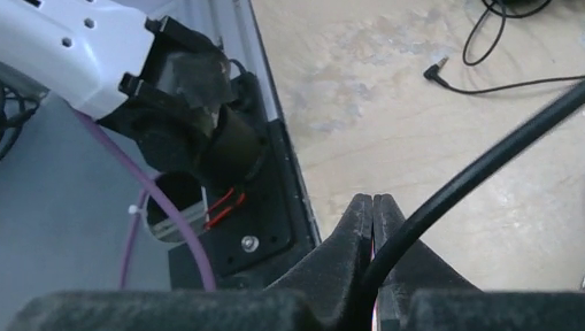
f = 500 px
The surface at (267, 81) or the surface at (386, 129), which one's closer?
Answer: surface at (386, 129)
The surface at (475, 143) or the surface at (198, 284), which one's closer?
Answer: surface at (475, 143)
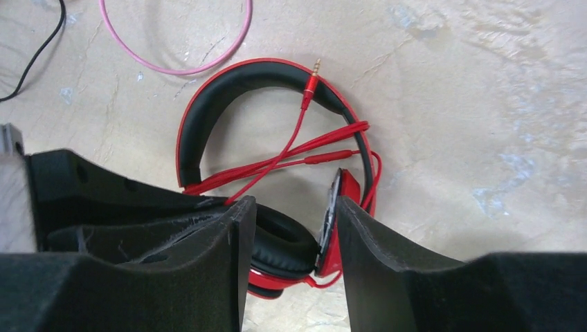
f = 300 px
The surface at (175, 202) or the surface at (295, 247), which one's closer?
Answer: surface at (175, 202)
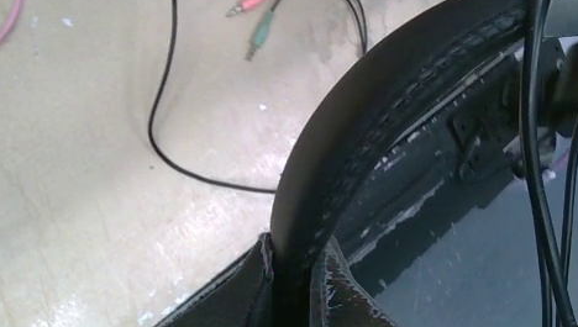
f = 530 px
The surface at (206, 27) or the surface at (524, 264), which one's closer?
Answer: surface at (206, 27)
